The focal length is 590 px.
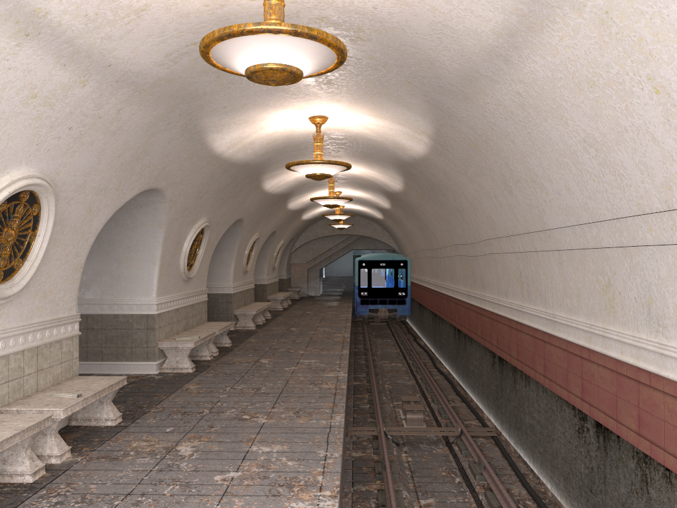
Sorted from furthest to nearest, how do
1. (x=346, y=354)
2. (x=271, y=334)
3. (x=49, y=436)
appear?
(x=271, y=334) > (x=346, y=354) > (x=49, y=436)

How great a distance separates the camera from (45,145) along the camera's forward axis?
204 inches

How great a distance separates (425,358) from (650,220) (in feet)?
43.6

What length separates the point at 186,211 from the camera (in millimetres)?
9919

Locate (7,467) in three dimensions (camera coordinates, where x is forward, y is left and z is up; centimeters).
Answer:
(491, 277, -179)

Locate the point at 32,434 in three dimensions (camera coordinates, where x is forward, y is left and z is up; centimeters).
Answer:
(482, 252, -149)

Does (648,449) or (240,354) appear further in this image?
(240,354)

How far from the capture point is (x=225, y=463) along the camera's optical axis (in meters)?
5.34

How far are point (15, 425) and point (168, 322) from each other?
549 cm

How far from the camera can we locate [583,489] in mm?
6238

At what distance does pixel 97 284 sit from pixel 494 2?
7862 mm

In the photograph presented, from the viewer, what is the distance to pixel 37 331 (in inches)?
237

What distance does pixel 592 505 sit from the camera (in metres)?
6.00

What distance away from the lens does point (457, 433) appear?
9378 mm

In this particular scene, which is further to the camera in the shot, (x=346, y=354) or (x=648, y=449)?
(x=346, y=354)

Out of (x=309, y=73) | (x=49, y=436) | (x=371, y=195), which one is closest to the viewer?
(x=309, y=73)

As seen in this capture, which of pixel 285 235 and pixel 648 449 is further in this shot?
pixel 285 235

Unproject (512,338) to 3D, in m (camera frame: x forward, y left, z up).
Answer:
(8.69, -2.57, -1.25)

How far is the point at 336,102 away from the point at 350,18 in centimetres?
283

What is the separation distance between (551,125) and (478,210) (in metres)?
4.23

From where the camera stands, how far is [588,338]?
581 centimetres

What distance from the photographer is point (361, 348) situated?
62.2 feet

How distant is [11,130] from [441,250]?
11.4m
